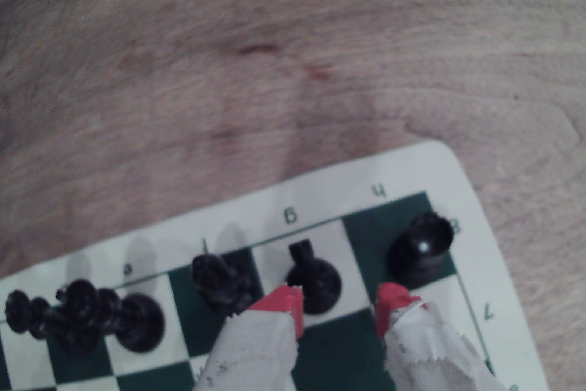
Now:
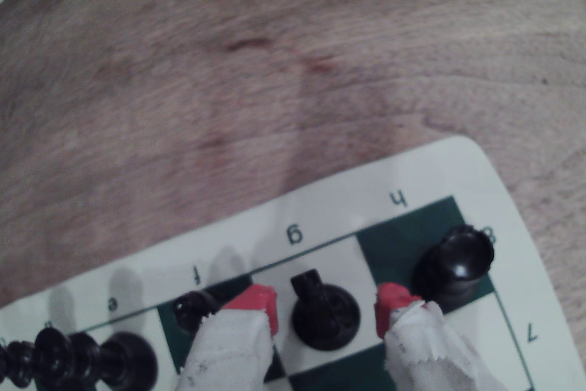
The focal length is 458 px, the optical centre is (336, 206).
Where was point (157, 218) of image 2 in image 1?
[173, 196]
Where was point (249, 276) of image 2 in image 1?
[250, 248]
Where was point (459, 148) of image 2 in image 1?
[434, 151]
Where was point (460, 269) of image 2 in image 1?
[423, 246]
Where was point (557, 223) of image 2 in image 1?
[516, 220]
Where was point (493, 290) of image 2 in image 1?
[455, 272]
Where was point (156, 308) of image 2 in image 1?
[167, 273]
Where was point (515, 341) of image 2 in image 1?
[473, 318]
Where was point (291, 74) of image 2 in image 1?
[295, 79]
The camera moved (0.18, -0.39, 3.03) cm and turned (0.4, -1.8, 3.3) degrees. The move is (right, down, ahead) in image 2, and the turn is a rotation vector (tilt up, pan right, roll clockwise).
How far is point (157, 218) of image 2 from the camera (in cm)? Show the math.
In image 1: (173, 196)
Lens distortion: too large to triangulate
Depth ≈ 16.1 cm
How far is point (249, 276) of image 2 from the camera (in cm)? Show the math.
In image 1: (250, 248)
Lens distortion: small
With the camera's turn undone = (250, 248) rotated by (-0.4, 1.8, -3.3) degrees = (267, 255)
Parallax in y = 255 - 276 = -21 px
Pixels from centre = 255 - 206 = 49 px
Depth = (focal length · move down - pixels from centre · move ahead) / parallax = (458 · (-0.39) - 49 · 3.03) / (-21) = (-178.62 - 148.47) / (-21) = -327.09 / (-21) = 15.6 cm
